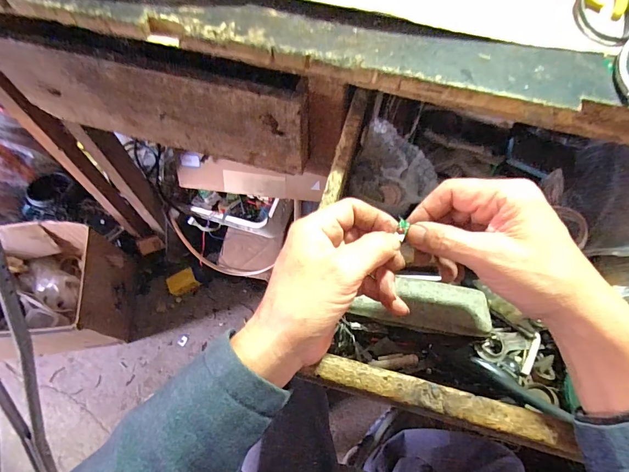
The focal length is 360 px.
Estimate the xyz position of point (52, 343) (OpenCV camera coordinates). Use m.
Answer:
(-0.724, 0.298, 0.993)

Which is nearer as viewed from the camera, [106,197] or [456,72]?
[456,72]

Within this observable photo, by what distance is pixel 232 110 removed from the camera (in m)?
0.41

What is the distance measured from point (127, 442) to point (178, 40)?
321 mm

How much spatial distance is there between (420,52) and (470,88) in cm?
5.3

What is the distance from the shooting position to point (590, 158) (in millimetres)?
406

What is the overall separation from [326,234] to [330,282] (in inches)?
1.78

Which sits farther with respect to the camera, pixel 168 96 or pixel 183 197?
pixel 183 197

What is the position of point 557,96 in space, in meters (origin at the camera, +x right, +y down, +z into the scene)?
(0.188, -0.108, 0.279)

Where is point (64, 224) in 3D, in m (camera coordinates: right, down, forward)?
(-0.588, -0.028, 0.845)

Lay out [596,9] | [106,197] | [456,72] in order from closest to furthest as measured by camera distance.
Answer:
[456,72], [596,9], [106,197]

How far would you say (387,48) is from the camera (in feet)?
0.98

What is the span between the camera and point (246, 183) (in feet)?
2.44

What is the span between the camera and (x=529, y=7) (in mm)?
337

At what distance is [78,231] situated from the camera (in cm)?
86.1

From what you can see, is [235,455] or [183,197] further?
[183,197]

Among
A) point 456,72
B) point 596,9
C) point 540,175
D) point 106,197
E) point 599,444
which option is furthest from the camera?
point 106,197

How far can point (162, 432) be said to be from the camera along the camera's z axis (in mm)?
222

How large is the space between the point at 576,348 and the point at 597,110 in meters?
0.18

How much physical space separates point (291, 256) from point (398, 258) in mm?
82

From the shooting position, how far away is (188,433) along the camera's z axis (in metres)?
0.22

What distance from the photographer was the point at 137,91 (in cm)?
41.6

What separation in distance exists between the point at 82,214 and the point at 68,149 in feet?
1.40
